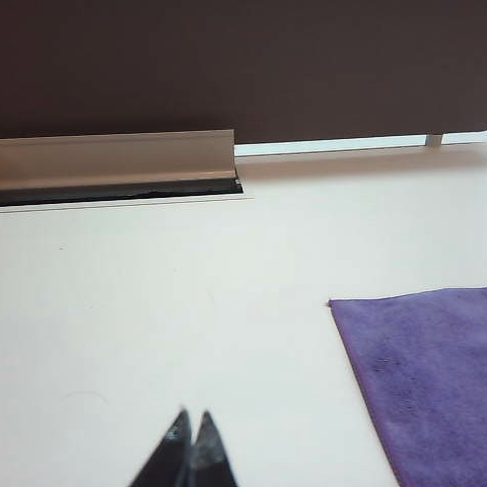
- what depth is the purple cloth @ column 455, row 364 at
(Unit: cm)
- 30.9 cm.
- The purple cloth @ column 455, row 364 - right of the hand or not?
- Yes.
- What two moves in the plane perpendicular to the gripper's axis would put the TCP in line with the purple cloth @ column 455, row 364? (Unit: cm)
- 15.2 cm right / 14.1 cm down.
